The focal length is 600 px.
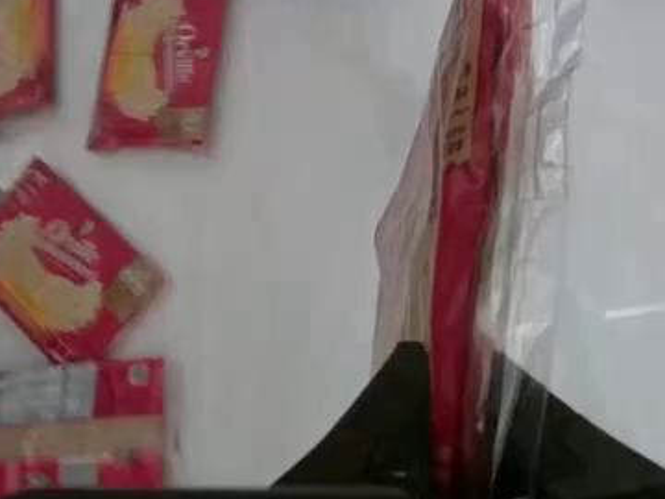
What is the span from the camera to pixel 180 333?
0.444 m

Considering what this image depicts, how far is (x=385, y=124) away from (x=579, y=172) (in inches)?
5.68

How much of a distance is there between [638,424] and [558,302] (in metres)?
0.089

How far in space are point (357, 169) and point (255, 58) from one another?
0.439 feet

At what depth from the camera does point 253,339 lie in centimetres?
42.9

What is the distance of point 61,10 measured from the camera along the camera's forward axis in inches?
21.75

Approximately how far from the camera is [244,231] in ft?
1.488

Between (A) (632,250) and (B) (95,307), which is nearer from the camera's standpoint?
(A) (632,250)

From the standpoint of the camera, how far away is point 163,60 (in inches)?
19.52

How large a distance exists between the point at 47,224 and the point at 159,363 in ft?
0.494

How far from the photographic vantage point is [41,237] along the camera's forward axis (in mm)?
478

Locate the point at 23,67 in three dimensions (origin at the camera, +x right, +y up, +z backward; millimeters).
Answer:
(-264, 155, -528)

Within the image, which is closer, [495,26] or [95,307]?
[495,26]

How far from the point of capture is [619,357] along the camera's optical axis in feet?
1.200

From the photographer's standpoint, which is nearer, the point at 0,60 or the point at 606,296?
the point at 606,296

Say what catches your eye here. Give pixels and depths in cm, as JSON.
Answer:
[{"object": "bag", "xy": [471, 204], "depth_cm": 8.4}]

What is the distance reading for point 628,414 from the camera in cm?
35.6

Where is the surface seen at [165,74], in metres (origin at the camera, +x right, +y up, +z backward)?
(-0.134, 0.140, -0.492)
